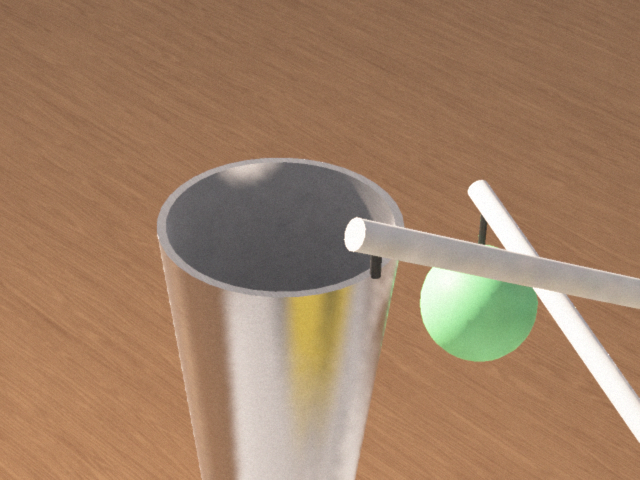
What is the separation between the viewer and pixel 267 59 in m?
3.088

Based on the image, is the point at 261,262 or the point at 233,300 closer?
the point at 233,300

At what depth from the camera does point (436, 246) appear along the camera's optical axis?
0.520 m

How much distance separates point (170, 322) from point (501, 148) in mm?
752

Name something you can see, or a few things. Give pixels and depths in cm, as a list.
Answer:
- cup (269, 347): 52.4 cm

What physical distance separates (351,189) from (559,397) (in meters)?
1.763

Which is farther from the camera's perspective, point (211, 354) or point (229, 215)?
point (229, 215)

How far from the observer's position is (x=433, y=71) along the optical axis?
3.063 m

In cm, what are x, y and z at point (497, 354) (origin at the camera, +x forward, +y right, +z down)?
(76.7, 8.5, 5.5)

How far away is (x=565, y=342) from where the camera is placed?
94.06 inches

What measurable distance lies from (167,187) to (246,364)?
7.204 feet

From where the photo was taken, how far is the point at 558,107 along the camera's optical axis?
296.1 centimetres

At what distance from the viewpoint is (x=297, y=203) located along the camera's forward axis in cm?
58.3

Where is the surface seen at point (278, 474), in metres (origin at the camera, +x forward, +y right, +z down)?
(0.566, -0.015, 0.083)

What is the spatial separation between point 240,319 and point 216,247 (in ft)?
0.224

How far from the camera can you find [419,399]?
7.464 feet

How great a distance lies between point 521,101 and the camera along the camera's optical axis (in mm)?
2977

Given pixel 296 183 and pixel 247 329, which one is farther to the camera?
pixel 296 183
